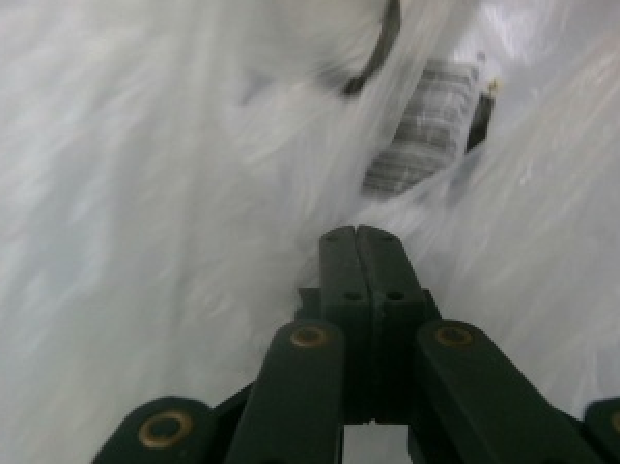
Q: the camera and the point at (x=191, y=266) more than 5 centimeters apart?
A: Yes
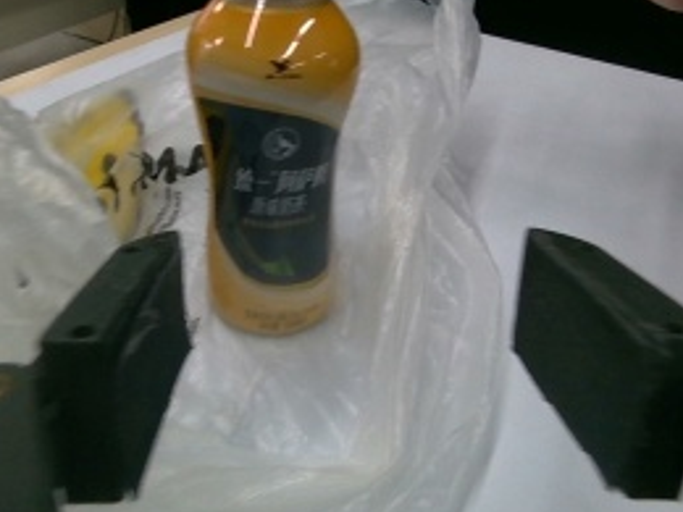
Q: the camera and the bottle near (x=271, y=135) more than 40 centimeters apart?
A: No
